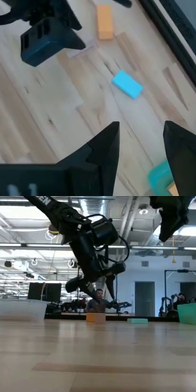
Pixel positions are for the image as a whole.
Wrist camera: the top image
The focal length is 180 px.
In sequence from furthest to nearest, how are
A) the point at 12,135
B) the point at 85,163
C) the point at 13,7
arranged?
the point at 12,135 → the point at 13,7 → the point at 85,163

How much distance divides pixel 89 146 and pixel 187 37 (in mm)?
760

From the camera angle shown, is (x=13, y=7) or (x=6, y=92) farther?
(x=6, y=92)

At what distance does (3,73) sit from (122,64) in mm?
236

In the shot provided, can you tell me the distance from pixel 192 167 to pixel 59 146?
1.025ft

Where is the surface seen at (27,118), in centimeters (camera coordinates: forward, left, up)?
(35.8, 13.1, -3.9)

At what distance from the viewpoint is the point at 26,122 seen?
14.05 inches

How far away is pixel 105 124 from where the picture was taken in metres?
0.357

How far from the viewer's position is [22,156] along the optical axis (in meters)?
0.346

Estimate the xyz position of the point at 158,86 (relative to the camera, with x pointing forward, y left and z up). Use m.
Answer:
(0.372, -0.132, 0.026)

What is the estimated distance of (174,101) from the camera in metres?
0.367

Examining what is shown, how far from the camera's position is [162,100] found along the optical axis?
367mm

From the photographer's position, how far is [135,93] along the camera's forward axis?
354 millimetres

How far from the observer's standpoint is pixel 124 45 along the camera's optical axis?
387 millimetres

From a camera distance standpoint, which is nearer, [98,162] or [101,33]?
[98,162]

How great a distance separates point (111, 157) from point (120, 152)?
0.938 feet

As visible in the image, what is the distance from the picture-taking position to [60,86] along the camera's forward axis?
1.212 ft

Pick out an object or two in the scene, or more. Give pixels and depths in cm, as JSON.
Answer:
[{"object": "blue block", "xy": [127, 84], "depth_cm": 35.7}]
